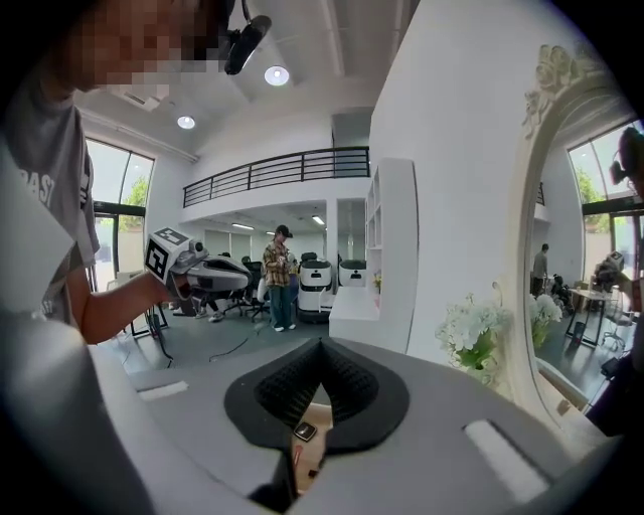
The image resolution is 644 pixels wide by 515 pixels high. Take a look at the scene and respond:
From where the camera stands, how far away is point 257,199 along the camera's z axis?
3642 millimetres

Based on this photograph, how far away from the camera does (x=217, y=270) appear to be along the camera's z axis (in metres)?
0.227

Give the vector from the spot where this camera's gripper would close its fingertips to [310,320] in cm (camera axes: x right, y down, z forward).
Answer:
(-19.4, 100.7, 243.8)

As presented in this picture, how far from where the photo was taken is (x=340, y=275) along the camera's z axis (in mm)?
2517

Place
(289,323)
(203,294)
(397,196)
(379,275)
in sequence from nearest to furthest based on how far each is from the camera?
(203,294)
(397,196)
(379,275)
(289,323)

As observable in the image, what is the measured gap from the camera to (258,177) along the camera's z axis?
3715 mm

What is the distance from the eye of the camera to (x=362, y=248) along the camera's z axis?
17.599ft

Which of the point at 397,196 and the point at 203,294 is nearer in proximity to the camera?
the point at 203,294

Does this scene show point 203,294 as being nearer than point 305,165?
Yes

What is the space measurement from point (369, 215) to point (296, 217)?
146.34 inches

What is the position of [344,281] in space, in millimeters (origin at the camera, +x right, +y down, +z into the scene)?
(375, 356, 2485)

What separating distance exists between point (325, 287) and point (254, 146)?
454.2 centimetres

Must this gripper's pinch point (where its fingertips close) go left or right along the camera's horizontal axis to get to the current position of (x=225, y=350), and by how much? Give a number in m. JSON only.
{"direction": "left", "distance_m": 1.250}

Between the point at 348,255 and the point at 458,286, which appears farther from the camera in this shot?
the point at 348,255

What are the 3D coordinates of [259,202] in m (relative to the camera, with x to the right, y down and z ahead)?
(-1.622, -1.475, 3.629)

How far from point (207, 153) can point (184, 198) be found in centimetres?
180.5

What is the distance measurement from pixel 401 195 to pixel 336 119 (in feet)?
14.254

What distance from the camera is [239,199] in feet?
12.338

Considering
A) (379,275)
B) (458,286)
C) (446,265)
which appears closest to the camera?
(458,286)

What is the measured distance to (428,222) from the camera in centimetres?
79.6

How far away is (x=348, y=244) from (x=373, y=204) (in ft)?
12.947

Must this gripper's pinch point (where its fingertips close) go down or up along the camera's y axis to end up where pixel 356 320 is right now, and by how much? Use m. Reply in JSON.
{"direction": "down", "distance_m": 0.404}

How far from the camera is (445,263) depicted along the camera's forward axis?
2.002 ft

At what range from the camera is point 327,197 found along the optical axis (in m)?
3.239

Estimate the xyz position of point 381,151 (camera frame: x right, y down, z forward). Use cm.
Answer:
(86.4, -156.5, 184.0)

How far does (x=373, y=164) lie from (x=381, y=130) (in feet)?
3.085

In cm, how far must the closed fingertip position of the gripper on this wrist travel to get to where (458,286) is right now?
68.8
